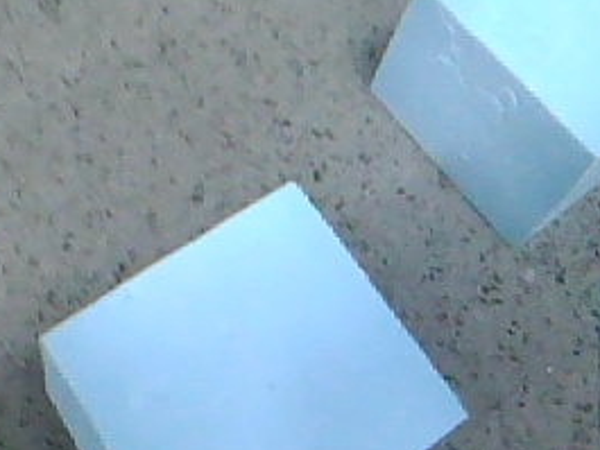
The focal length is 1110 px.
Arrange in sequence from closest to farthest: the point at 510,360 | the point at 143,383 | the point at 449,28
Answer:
the point at 143,383 → the point at 449,28 → the point at 510,360

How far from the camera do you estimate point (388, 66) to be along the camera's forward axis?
0.969 feet

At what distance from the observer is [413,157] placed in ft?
1.00

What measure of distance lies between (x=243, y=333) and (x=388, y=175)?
0.312 feet

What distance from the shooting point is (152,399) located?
21.2cm

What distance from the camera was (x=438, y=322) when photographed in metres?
0.29

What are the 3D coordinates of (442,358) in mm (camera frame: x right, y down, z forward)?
(36, 33, 286)

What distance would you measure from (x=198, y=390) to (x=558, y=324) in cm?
11.7

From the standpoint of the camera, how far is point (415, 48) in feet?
0.92

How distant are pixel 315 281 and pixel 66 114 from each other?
0.10 meters

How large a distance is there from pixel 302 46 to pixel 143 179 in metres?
0.06

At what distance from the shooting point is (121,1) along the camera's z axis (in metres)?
0.31

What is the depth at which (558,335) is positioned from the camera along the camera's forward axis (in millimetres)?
293

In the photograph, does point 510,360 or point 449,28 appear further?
point 510,360

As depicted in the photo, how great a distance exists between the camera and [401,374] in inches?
8.74

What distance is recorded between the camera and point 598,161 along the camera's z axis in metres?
0.25

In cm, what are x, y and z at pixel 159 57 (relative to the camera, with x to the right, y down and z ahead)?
(-3.9, -4.7, 30.6)

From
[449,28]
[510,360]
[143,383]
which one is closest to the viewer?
[143,383]

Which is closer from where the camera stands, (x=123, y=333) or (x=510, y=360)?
(x=123, y=333)

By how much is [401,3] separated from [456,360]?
10.7cm

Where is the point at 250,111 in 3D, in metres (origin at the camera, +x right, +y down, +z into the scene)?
(-0.014, -0.031, 0.303)

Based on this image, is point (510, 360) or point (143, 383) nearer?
point (143, 383)
